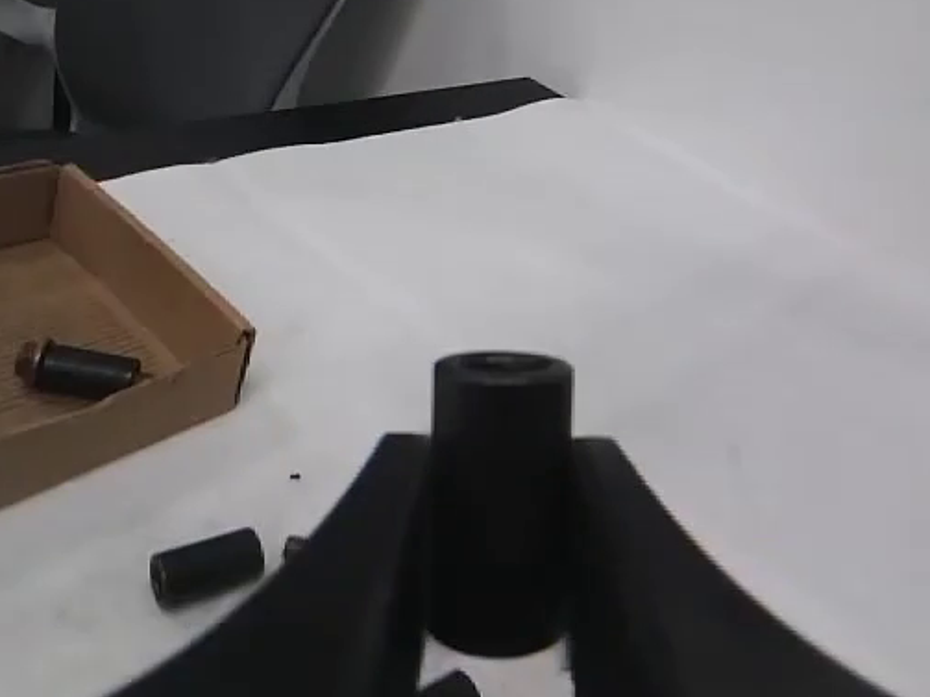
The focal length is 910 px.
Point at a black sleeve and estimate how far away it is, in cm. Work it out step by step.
Pixel: (503, 391)
Edges: (429, 504), (570, 504)
Size in the image = 570 - 429 = 141 px
Physical size: about 1.5 cm
Depth = focal length * physical size / size in the image = 910 * 1.5 / 141 = 9.7 cm
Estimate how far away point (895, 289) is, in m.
0.650
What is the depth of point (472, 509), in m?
0.096
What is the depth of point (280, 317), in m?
0.455
